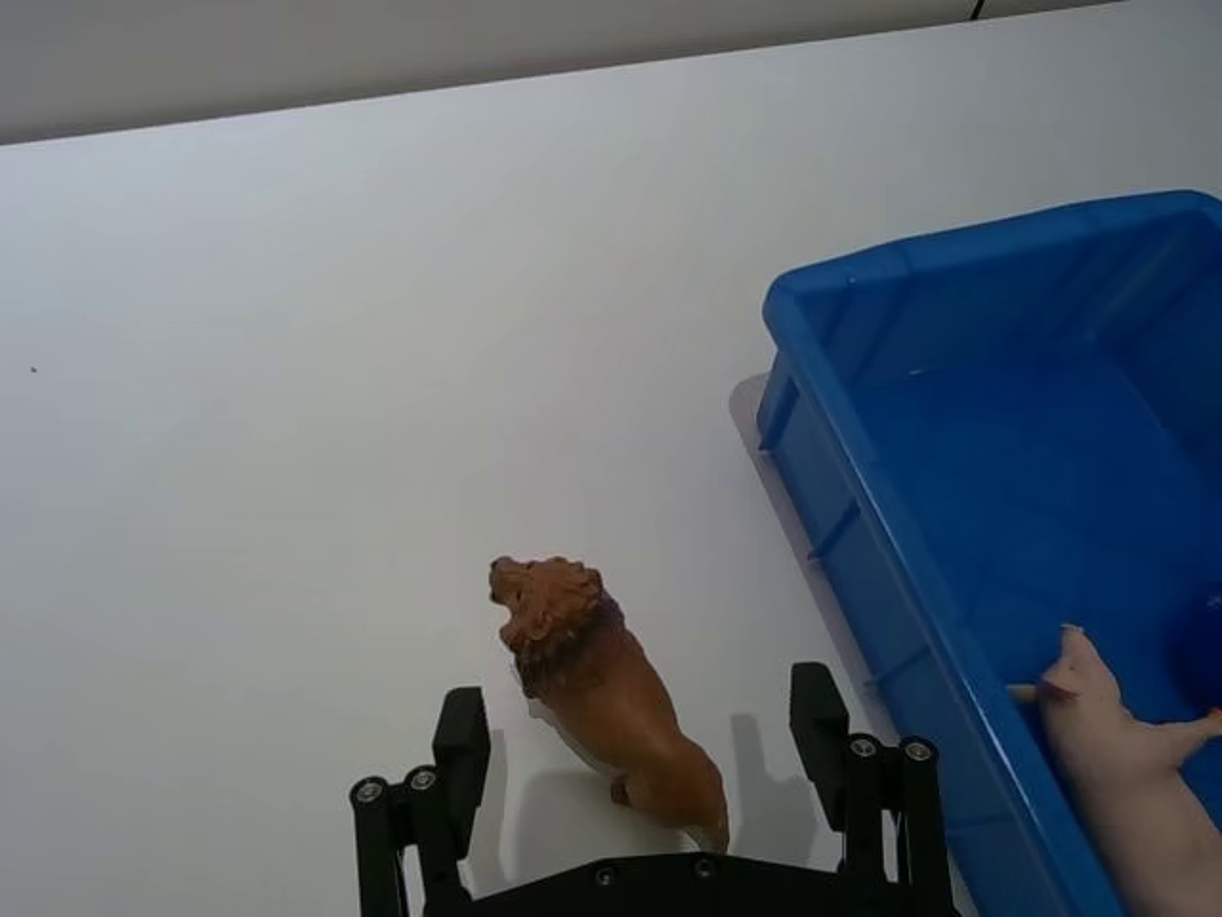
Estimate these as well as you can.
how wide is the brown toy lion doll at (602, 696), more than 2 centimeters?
yes
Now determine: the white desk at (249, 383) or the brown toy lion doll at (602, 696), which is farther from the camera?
the white desk
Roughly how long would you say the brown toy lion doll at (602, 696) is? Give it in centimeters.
8 centimeters
